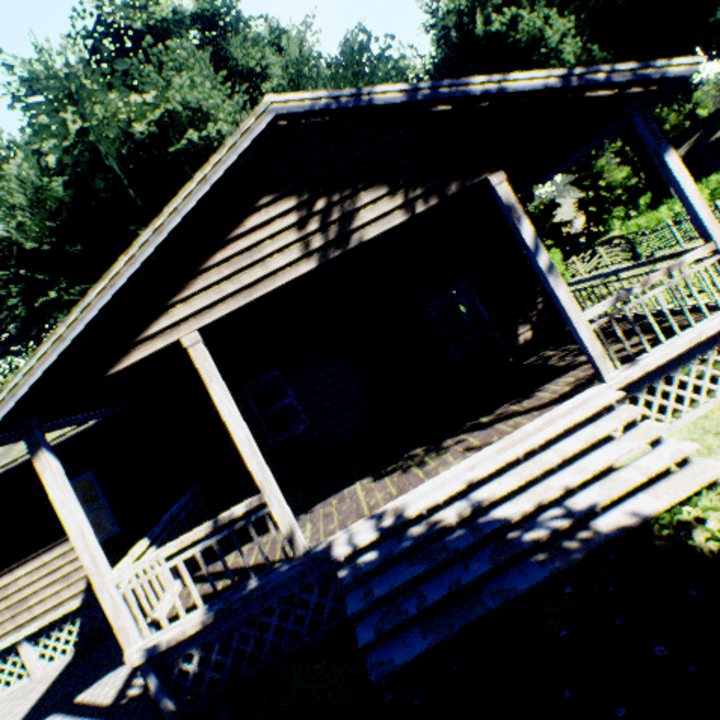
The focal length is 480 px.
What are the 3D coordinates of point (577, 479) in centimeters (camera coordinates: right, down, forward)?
(259, 140, 615)

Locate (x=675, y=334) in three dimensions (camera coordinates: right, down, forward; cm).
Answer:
(462, -42, 737)

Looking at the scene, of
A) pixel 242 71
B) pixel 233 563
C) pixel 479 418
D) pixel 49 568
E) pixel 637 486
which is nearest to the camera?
pixel 637 486

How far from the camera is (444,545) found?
6.28 m

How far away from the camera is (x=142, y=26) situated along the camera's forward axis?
24.7m

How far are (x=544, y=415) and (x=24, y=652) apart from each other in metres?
12.5

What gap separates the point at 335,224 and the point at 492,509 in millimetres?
4366

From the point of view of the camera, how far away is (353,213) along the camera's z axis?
268 inches

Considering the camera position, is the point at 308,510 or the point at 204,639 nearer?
the point at 204,639

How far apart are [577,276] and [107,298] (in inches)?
1104

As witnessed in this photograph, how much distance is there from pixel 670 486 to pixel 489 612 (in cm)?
250

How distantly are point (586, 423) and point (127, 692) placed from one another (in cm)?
847

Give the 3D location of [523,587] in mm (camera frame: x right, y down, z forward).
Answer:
(1700, 2375, 5498)

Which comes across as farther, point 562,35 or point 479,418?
point 562,35

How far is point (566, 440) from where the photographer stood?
682 cm

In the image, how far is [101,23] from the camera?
23.0 m

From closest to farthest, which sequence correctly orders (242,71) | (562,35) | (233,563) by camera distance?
(233,563) → (242,71) → (562,35)

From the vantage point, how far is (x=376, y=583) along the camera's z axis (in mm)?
6251

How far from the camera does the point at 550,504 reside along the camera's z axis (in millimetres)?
7143

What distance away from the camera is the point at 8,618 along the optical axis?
36.9 feet

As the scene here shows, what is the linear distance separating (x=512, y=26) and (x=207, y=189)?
110 feet

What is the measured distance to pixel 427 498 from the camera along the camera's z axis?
6.77 meters

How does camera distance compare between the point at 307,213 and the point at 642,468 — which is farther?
the point at 307,213
